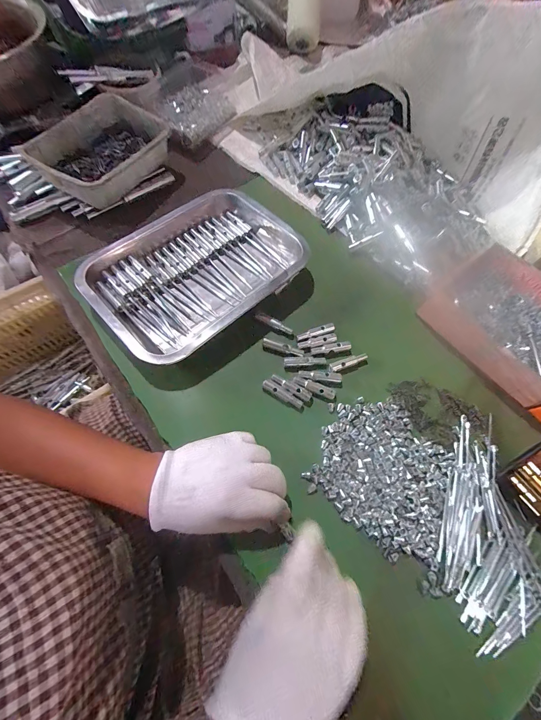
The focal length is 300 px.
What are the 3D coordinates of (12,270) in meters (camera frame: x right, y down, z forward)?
(-0.788, -0.274, 0.922)

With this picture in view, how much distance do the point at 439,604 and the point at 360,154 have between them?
23.50 inches

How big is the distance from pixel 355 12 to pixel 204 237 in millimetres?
800

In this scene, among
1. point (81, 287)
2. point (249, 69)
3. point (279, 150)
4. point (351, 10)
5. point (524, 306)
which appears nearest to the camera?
point (81, 287)

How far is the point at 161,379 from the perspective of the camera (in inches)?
13.59

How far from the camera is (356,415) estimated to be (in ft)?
1.133

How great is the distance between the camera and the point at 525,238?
44.7 centimetres

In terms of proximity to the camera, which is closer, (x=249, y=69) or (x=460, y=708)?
(x=460, y=708)

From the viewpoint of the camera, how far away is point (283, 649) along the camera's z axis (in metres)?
0.208

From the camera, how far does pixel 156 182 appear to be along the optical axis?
467mm

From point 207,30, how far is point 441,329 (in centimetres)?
79.3

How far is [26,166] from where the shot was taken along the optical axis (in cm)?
45.6

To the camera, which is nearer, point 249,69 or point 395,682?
point 395,682

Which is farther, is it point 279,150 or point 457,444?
point 279,150

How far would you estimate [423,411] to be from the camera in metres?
0.352

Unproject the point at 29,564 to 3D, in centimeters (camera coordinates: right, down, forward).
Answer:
(-15.5, 13.2, 19.4)

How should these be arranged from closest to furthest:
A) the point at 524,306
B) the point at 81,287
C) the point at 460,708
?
1. the point at 460,708
2. the point at 81,287
3. the point at 524,306

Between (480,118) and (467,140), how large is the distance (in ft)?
0.099

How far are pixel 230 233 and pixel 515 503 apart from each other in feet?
1.541

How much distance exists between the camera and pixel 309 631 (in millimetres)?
213

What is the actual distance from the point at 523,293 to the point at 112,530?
1.852 ft

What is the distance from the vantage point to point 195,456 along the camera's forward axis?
278mm

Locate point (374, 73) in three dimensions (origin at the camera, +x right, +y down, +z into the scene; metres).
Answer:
(0.158, -0.436, 0.459)
